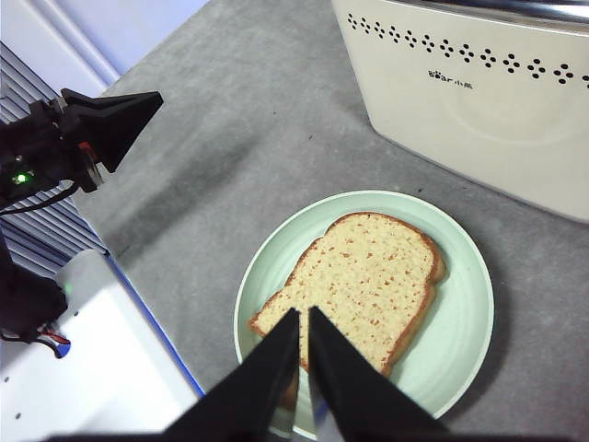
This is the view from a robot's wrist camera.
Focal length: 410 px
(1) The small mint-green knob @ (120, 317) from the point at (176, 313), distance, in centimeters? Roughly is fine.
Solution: No small mint-green knob in view, so I can't say.
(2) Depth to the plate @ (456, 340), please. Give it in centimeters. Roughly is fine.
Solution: 30 cm
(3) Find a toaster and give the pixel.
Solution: (479, 87)
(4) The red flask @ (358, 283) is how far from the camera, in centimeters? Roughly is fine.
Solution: This image doesn't seem to have a red flask in it.
